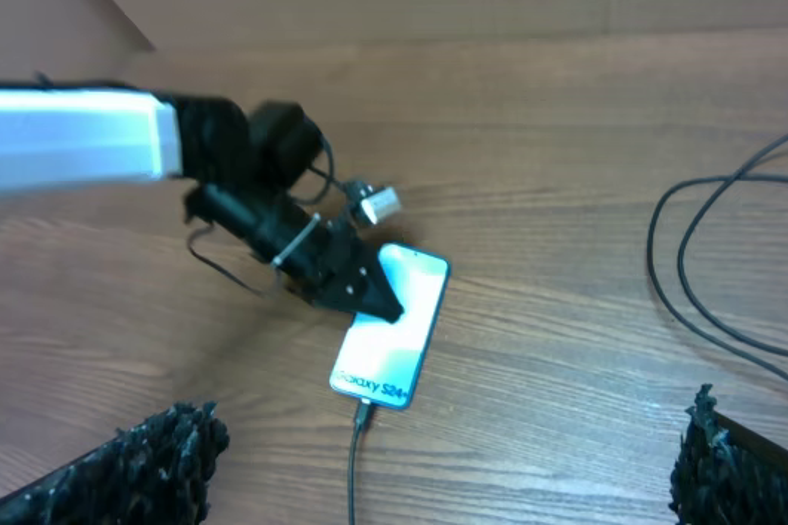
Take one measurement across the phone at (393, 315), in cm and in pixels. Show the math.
Physical span ≈ 16.2 cm
Edge pixels: (368, 398), (415, 249)
Span in the image = sqrt((415 - 368)^2 + (398 - 249)^2) = 156 px
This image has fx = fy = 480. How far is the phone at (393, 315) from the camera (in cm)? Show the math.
Distance from the camera = focal length * physical span / span in the image = 480 * 16.2 / 156 = 49.8 cm
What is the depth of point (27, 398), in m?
0.573
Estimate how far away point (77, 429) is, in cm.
53.3
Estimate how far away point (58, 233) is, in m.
0.711
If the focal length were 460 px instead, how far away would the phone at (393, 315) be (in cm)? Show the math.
Distance from the camera = focal length * physical span / span in the image = 460 * 16.2 / 156 = 47.8 cm
